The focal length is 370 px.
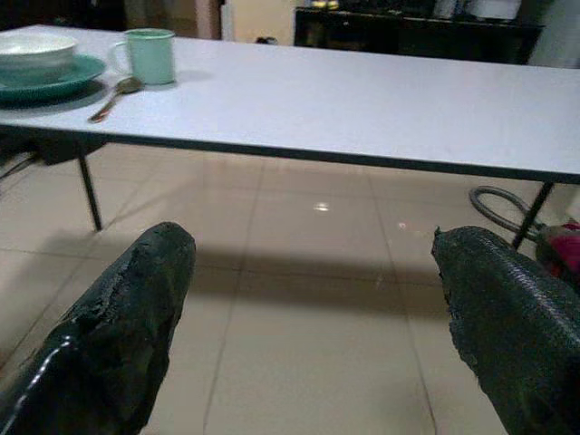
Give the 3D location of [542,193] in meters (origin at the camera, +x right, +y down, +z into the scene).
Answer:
(0.717, -0.062, 1.037)

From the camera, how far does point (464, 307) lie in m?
0.086

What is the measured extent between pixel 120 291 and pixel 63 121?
0.490 metres

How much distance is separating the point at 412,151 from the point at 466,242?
0.389m

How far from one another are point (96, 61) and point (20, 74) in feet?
0.367

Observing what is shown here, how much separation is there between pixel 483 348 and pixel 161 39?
25.23 inches

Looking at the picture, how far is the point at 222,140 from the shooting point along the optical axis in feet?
1.447

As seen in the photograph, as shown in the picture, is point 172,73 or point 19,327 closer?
point 172,73

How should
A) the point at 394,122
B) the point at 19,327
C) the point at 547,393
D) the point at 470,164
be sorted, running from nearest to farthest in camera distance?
the point at 547,393 → the point at 470,164 → the point at 394,122 → the point at 19,327

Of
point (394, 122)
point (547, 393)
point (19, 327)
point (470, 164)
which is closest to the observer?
point (547, 393)

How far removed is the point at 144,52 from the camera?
577mm

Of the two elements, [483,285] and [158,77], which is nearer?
[483,285]

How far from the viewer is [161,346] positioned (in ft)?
0.249

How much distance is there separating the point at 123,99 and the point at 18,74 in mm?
128

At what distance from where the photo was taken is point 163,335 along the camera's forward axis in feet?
0.252

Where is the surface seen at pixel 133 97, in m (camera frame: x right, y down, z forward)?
(-0.230, -0.174, 0.540)

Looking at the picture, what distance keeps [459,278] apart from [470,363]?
19 mm

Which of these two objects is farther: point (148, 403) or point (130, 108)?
point (130, 108)

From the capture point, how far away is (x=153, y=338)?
0.072 m

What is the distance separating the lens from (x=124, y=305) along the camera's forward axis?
2.57 inches

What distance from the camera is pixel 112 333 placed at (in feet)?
0.201

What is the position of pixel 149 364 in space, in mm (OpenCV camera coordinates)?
(-27, 29, 70)

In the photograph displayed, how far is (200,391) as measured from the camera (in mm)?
849
